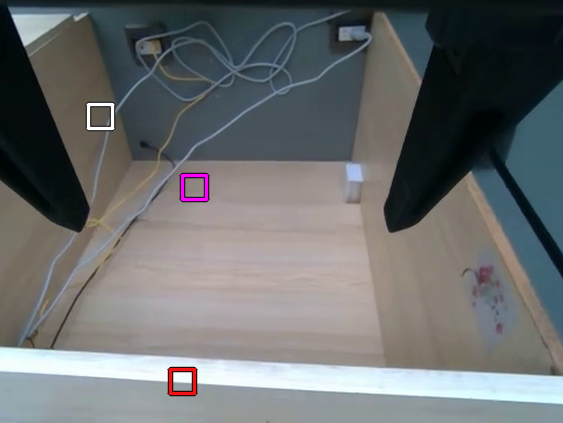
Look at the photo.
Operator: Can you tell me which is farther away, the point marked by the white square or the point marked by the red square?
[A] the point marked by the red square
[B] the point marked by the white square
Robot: [B]
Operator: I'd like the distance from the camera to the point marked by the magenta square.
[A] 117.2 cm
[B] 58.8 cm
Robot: [A]
